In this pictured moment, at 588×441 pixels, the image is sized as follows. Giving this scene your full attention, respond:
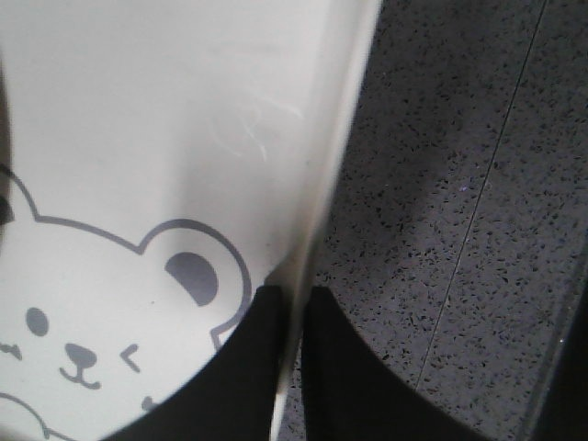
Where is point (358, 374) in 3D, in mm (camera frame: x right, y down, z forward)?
(11, 29, 76)

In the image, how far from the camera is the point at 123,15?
0.365 ft

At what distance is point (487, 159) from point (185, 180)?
0.575ft

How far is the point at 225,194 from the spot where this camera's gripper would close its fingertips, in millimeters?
39

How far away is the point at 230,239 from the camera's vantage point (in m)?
0.131

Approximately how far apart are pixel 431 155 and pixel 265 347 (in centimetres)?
18.9

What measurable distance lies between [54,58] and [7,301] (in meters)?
0.085

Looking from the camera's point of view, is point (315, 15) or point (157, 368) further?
point (157, 368)

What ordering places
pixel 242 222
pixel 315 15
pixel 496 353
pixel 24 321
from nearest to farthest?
pixel 315 15
pixel 242 222
pixel 24 321
pixel 496 353

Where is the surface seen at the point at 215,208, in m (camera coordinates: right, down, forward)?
(-0.022, 0.001, 0.130)

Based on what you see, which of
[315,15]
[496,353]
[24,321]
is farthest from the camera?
[496,353]

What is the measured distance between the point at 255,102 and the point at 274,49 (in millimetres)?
13

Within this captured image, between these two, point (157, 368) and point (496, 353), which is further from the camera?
point (496, 353)

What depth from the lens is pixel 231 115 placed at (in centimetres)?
11.5

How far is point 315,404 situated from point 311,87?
71 millimetres

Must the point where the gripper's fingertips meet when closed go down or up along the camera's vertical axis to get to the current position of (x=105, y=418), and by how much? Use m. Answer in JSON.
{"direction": "down", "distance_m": 0.043}

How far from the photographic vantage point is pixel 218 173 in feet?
0.411

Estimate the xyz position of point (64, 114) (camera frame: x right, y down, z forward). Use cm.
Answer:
(-6.7, -2.6, 13.3)

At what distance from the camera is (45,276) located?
14.7 centimetres

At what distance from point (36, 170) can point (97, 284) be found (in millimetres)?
40

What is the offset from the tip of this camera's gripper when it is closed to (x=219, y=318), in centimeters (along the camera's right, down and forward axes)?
(-2.2, 0.4, 1.5)

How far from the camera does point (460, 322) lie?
0.242 m

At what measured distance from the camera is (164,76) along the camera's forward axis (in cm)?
11.5

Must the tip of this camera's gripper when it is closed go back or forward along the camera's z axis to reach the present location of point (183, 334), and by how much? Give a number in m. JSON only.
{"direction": "forward", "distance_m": 0.019}

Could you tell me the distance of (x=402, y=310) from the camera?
9.72 inches

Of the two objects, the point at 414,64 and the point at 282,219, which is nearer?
the point at 282,219

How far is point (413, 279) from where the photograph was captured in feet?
0.808
